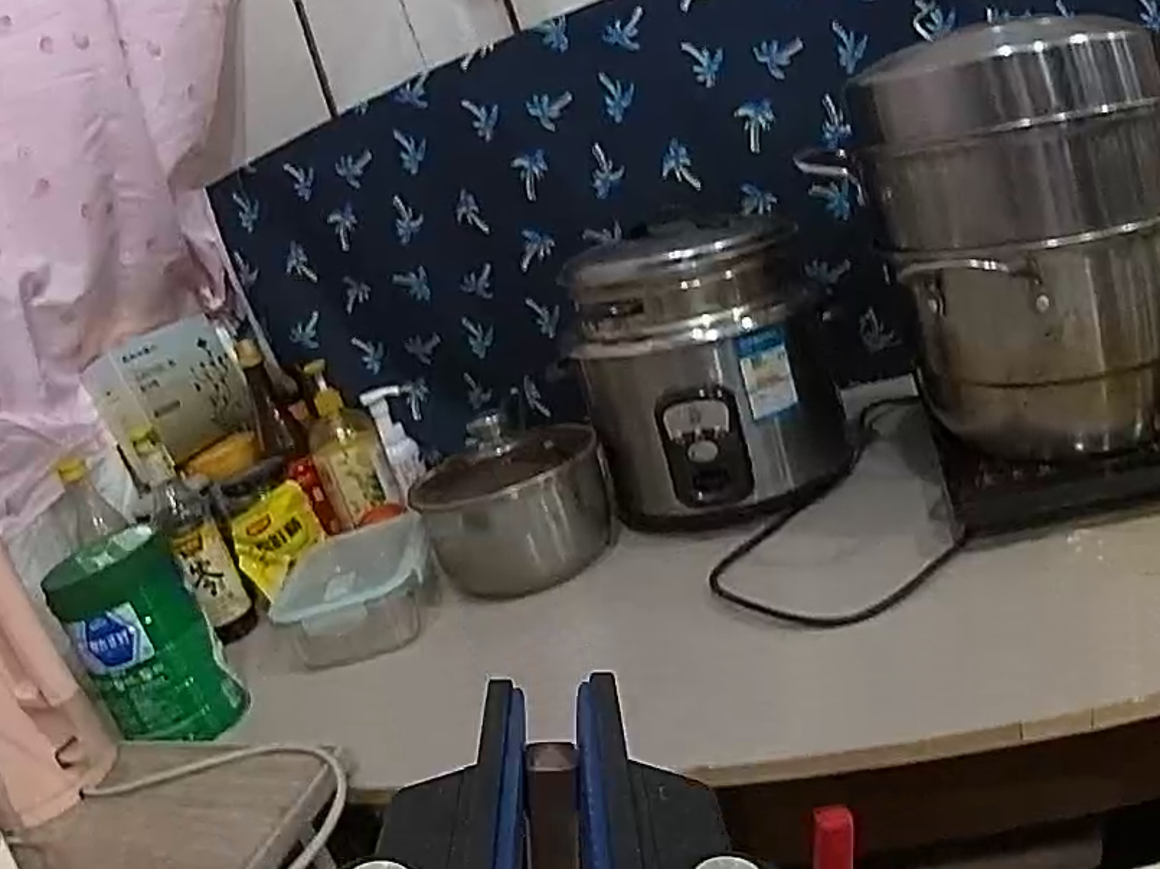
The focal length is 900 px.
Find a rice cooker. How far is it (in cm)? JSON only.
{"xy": [695, 343], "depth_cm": 73.6}
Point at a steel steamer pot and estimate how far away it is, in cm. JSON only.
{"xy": [1023, 160], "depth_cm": 51.7}
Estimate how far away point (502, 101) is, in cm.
96.4
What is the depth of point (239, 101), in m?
1.15
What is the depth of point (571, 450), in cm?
81.7
